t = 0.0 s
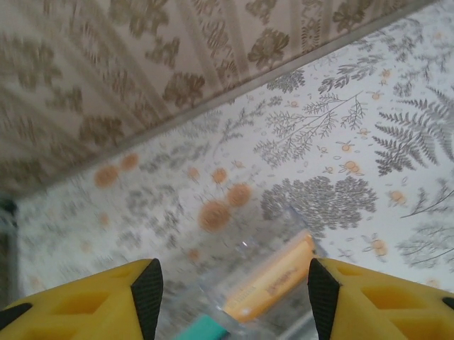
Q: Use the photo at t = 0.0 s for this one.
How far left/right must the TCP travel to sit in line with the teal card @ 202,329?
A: Left 2.4 cm.
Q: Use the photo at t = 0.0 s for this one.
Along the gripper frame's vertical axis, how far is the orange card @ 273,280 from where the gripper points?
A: Down 10.2 cm.
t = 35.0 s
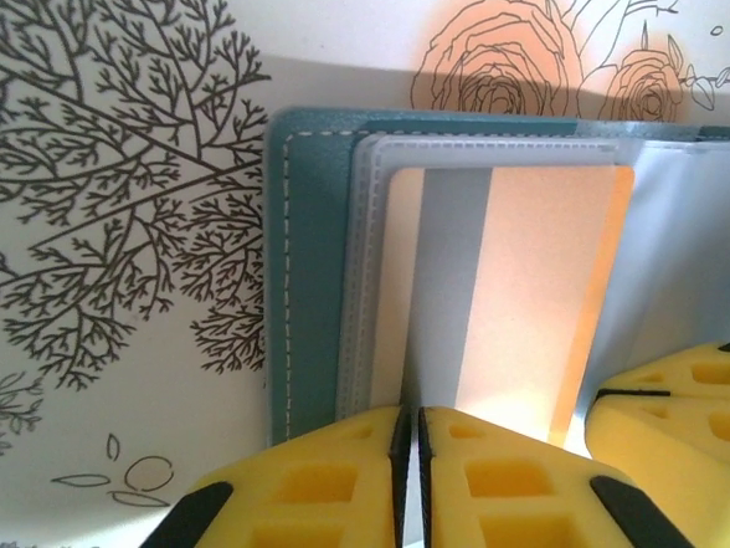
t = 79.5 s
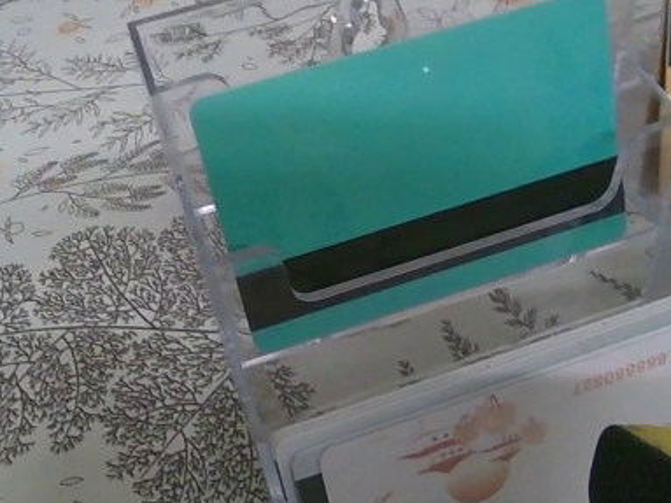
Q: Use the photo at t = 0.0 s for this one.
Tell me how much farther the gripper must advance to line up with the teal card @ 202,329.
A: About 7.3 cm.
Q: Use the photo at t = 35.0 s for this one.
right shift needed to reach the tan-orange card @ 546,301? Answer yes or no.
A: Yes.
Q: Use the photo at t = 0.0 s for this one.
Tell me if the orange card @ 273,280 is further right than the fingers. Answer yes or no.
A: Yes.
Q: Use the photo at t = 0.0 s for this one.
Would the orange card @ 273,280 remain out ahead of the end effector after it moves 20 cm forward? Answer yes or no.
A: No.
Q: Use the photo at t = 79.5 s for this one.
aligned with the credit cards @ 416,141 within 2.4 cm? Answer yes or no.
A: No.
